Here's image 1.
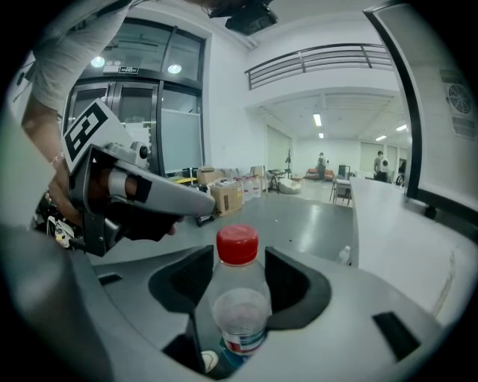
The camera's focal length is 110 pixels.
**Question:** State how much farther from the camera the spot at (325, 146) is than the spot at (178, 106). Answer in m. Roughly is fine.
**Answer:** 3.6 meters.

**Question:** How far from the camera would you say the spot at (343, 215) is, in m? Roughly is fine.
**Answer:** 1.5 meters.

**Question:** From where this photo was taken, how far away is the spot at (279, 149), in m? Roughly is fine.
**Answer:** 5.0 meters.

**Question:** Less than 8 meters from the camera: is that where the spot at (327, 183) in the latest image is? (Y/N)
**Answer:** Y.

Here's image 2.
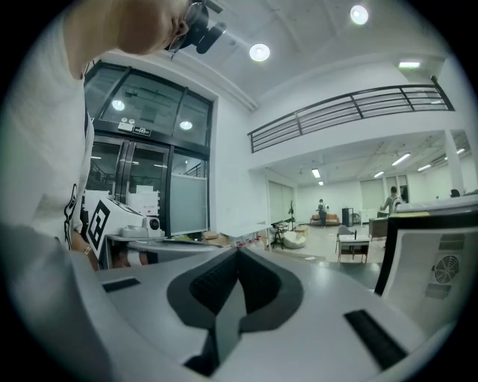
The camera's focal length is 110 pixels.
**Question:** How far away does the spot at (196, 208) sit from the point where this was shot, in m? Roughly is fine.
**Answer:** 2.4 meters.

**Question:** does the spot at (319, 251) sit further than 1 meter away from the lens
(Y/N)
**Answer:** Y.

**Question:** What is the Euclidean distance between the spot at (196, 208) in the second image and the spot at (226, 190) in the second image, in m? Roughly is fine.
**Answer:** 0.8 meters.

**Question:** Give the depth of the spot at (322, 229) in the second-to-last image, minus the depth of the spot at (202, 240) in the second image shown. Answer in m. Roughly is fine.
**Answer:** -0.7 meters.

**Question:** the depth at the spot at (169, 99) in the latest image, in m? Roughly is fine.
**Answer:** 2.0 meters.

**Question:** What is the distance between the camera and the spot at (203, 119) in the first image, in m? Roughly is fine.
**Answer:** 2.2 meters.

